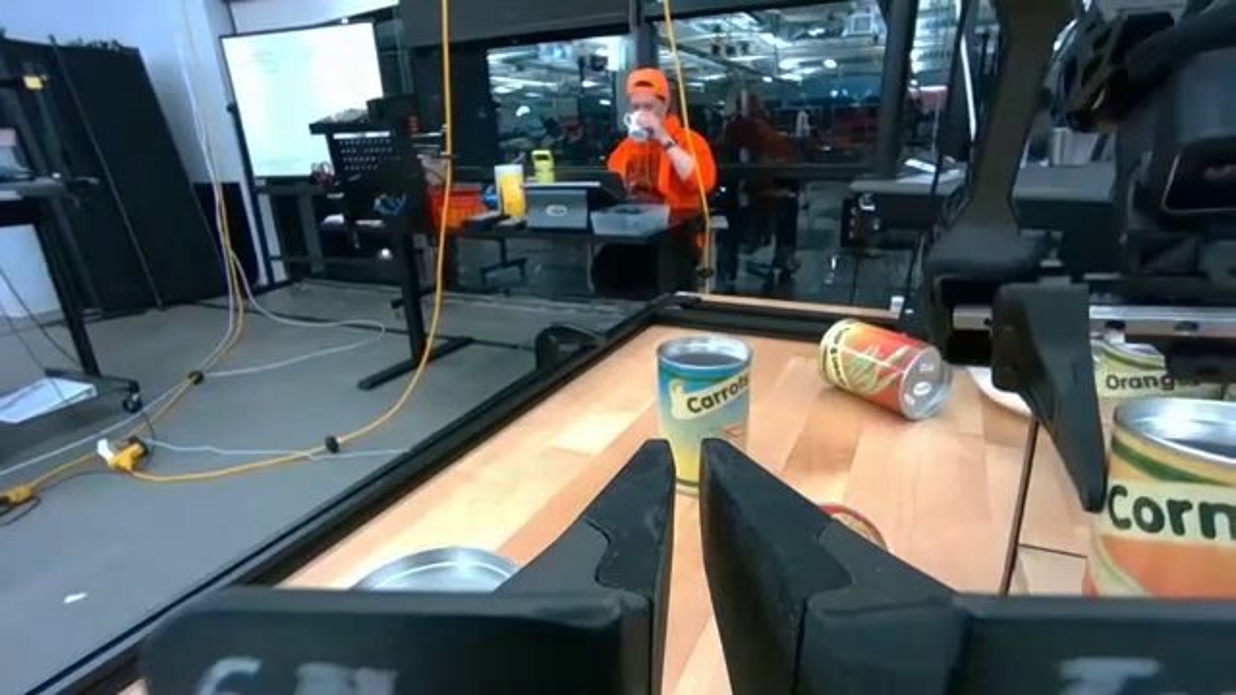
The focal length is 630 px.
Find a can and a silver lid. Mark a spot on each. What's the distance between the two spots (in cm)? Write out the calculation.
Can: at (709, 379), depth ≈ 41.1 cm
Silver lid: at (1182, 423), depth ≈ 19.0 cm
Offset in the image plane ≈ 11.5 cm
Depth offset = 41.1 − 19.0 = 22.1 cm
Straight-line distance = √(offset in the image plane² + depth offset²) = √(11.5² + 22.1²) = 24.9 cm
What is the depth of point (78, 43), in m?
3.550
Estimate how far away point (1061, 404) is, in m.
0.213
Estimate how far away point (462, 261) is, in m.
4.126
